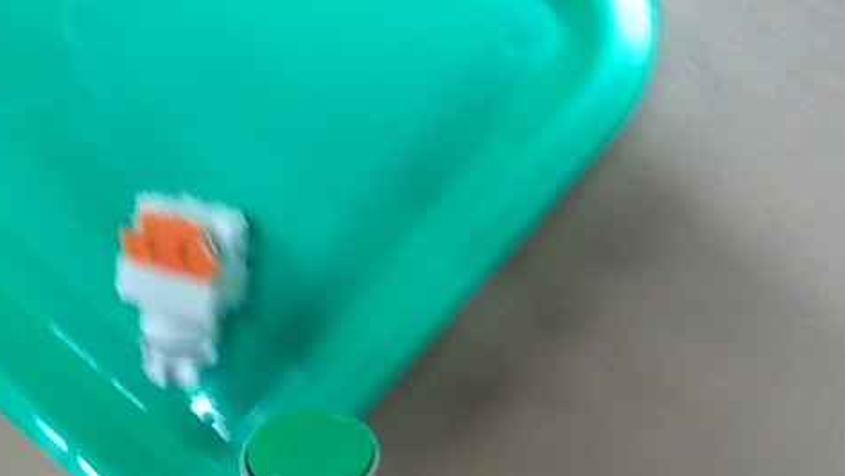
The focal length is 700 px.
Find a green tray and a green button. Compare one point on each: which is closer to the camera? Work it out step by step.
Green tray: at (368, 36), depth ~ 22.3 cm
Green button: at (313, 453), depth ~ 13.6 cm
Compare the depths: 13.6 < 22.3
Closer: green button
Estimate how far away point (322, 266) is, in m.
0.249
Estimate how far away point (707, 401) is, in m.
0.224
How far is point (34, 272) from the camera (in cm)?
29.1
